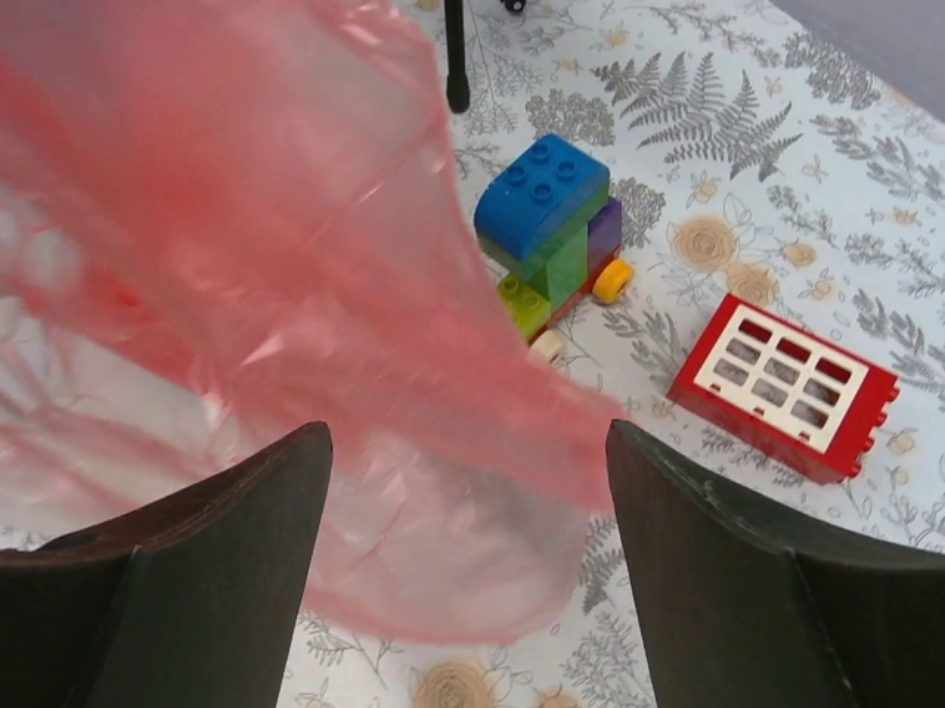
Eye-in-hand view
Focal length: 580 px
1. Direction check: does moving the blue toy brick at (526, 205) to the small red box at (802, 398) mean going left or right in the image? Return JSON.
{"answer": "right"}
2. With respect to the picture, does the small red box at (802, 398) head down or up to reach the blue toy brick at (526, 205)? Return JSON.
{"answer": "up"}
